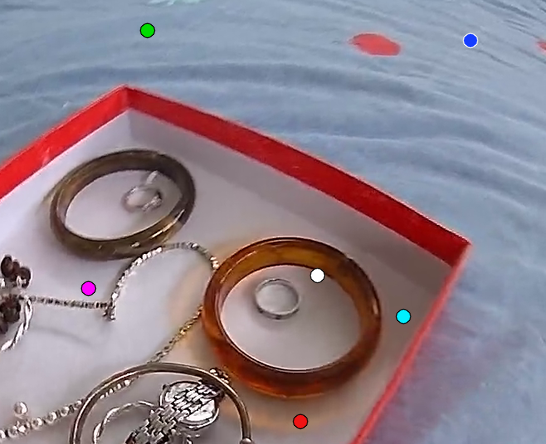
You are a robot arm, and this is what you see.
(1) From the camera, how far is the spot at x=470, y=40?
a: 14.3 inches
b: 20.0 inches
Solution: b
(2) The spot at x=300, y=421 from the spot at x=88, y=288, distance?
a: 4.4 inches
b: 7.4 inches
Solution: a
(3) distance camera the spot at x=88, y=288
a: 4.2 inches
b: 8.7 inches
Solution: b
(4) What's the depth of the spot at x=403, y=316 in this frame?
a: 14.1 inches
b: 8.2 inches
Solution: b
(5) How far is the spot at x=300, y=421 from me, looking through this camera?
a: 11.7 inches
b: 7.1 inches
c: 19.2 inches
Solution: b
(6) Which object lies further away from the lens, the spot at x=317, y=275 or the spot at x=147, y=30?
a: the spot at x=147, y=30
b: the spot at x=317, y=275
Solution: a
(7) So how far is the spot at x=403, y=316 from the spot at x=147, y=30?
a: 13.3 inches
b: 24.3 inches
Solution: a
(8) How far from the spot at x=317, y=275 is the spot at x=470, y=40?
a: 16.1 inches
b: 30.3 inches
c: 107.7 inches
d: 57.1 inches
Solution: a
